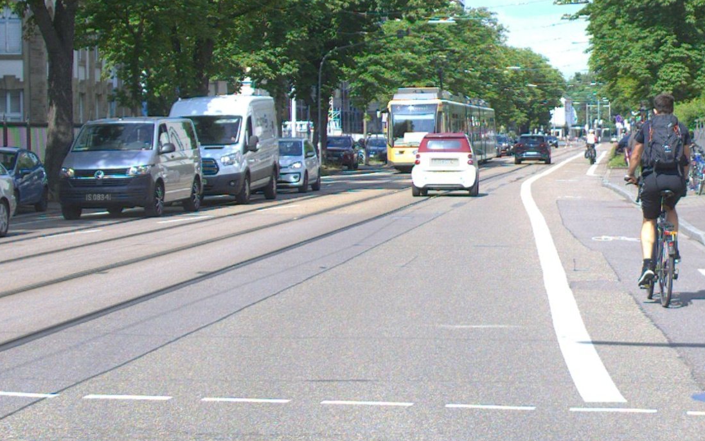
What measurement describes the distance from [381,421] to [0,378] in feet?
9.83

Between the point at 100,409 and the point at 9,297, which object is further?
the point at 9,297

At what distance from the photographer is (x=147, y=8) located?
211ft

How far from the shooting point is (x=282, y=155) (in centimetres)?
5141

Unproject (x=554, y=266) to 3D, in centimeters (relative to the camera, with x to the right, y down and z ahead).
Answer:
(232, 52, 2516)

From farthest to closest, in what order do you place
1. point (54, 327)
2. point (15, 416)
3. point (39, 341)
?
point (54, 327), point (39, 341), point (15, 416)

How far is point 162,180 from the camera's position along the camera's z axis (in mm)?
42045

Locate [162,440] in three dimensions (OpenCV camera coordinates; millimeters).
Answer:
(-959, 1103, 11208)

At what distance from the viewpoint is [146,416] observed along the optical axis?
1198cm

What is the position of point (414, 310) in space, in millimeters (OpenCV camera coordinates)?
(535, 768, 18989)

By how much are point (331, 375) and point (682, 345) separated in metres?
3.34

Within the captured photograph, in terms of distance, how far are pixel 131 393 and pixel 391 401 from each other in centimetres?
155

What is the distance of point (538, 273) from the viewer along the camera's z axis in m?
24.2

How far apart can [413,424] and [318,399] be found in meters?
1.24

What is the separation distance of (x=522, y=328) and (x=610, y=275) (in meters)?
6.80

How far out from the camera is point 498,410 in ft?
40.3

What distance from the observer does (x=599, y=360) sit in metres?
14.9

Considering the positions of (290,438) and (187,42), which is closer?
(290,438)

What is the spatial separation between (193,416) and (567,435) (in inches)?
81.5

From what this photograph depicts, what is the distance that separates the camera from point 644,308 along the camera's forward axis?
1954 cm

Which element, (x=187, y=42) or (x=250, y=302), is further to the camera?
(x=187, y=42)

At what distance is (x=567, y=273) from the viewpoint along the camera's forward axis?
24023 mm

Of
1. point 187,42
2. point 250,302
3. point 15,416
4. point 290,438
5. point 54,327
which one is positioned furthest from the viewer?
point 187,42
